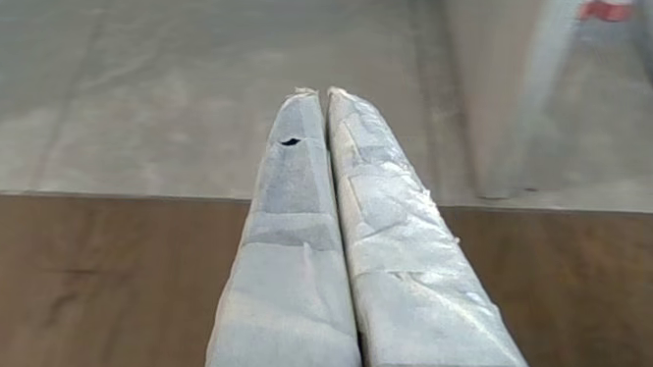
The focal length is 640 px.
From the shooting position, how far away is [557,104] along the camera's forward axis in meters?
1.101

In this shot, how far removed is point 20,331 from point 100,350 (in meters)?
0.114

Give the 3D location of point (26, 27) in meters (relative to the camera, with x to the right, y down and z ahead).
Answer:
(-0.593, -0.305, 1.196)

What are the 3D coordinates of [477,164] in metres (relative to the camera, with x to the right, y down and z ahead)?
(0.223, -0.029, 0.986)

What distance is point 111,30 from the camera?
3.931 feet

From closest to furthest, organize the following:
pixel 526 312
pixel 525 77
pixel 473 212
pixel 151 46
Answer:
pixel 525 77, pixel 526 312, pixel 473 212, pixel 151 46

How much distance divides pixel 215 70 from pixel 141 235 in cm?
36.4

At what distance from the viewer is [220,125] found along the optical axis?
104.8 centimetres

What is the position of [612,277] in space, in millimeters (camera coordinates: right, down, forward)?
(378, 124, 902)

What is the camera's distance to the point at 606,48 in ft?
3.939

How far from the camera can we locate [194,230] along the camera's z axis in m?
0.916

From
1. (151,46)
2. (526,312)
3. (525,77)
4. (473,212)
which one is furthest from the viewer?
(151,46)

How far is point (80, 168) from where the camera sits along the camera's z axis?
0.977 m

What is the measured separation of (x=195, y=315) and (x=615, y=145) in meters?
0.699

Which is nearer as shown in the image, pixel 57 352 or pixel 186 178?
pixel 57 352

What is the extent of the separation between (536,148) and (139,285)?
0.639m

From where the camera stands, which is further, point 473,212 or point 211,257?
point 473,212

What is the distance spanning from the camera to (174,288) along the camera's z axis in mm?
856

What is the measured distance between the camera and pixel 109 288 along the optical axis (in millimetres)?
851

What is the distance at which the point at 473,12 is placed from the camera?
1010 mm

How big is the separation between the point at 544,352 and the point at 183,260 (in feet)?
1.576

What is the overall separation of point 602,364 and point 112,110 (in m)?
0.814

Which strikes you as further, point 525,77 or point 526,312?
point 526,312
